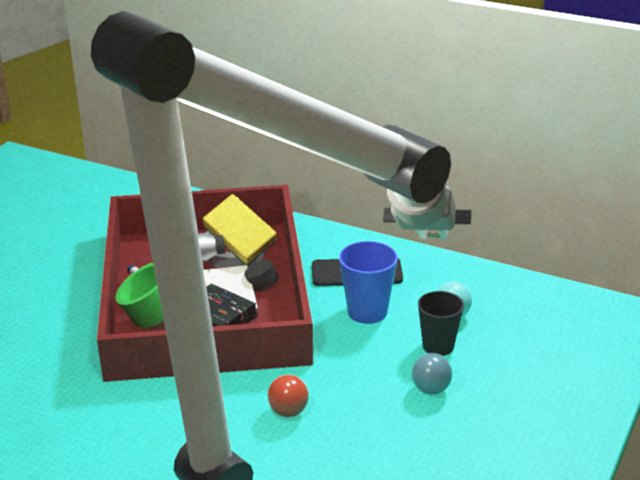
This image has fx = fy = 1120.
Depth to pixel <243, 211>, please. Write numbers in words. Six feet.
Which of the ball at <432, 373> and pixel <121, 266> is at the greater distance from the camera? Pixel <121, 266>.
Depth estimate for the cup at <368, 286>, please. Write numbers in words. Five feet.
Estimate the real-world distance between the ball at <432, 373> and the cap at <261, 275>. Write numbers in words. One foot.
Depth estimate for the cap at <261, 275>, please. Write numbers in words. Six feet.
